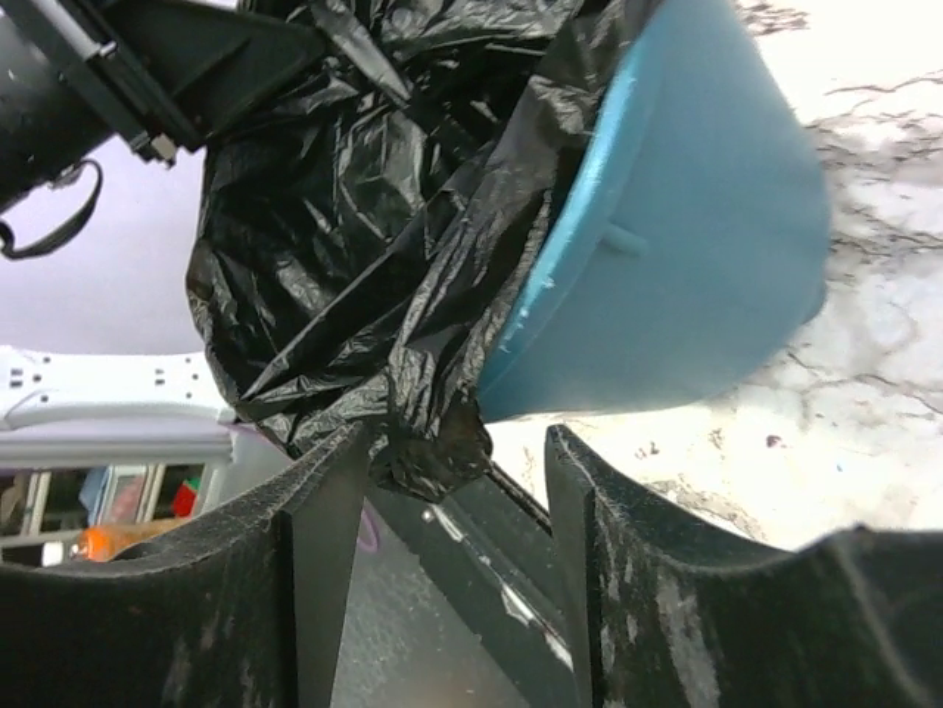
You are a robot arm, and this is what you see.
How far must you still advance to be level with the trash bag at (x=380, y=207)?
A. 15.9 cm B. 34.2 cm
A
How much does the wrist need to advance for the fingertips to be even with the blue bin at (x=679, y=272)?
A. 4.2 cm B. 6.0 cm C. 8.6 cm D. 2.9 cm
B
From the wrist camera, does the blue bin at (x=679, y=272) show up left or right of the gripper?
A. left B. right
B
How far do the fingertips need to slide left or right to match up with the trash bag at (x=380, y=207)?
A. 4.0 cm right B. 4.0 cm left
B
